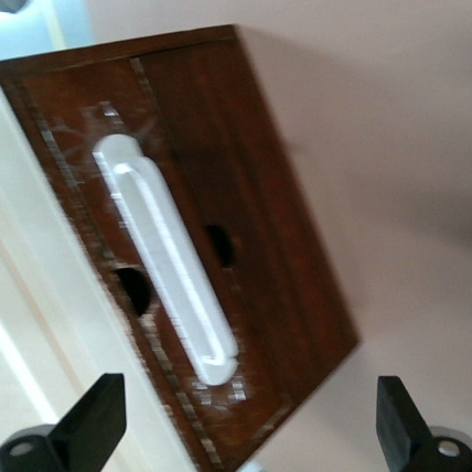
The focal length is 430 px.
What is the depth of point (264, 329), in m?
0.39
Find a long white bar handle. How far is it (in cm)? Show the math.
Location: (164, 265)
Edge pixels: (112, 134), (229, 379)
Apparent size = sqrt((229 - 112)**2 + (379 - 134)**2) = 272 px
Real size ~ 21.4 cm
Distance = focal length * real size / apparent size = 430 * 21.4 / 272 = 33.8 cm
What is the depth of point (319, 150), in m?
0.40
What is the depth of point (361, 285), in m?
0.44
